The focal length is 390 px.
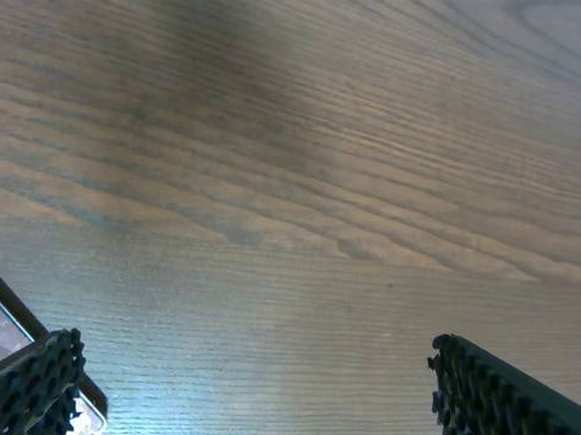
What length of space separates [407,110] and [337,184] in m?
0.090

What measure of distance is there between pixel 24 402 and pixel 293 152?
8.85 inches

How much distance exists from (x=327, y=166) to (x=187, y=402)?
181mm

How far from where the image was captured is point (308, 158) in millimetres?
278

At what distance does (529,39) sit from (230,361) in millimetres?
396

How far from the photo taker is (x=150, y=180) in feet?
0.768

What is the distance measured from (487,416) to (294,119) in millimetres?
228

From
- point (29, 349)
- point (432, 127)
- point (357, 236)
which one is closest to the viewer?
point (29, 349)

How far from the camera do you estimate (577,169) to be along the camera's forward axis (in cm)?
40.0

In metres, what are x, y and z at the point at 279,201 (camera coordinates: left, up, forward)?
(0.008, 0.011, 0.267)

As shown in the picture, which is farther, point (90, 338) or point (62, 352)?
point (90, 338)

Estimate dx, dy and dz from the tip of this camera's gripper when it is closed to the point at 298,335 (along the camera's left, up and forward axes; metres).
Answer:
(-0.011, -0.046, 0.172)

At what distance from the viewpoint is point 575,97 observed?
0.405m

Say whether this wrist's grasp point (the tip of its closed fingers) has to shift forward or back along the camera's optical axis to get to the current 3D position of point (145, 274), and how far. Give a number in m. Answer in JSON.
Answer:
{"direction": "forward", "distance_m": 0.134}

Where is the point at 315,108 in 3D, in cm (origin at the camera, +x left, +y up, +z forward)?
(-1.7, 7.8, 28.3)

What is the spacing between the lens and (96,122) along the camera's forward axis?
223 mm

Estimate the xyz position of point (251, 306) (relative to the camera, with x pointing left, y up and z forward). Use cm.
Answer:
(2.6, -5.8, 25.5)

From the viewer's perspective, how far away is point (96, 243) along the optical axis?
219 mm

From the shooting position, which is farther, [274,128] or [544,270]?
[544,270]

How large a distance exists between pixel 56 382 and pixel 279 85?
234mm

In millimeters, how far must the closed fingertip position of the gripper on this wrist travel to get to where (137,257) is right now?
158

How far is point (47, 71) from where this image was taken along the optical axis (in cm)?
21.4

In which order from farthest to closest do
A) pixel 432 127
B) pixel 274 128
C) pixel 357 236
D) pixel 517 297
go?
pixel 517 297 → pixel 432 127 → pixel 357 236 → pixel 274 128

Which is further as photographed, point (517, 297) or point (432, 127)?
point (517, 297)

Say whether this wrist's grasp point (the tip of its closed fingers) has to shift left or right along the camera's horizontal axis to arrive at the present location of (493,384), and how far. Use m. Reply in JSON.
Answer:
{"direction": "right", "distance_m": 0.044}

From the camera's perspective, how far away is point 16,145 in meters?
0.206

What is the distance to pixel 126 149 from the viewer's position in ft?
0.752
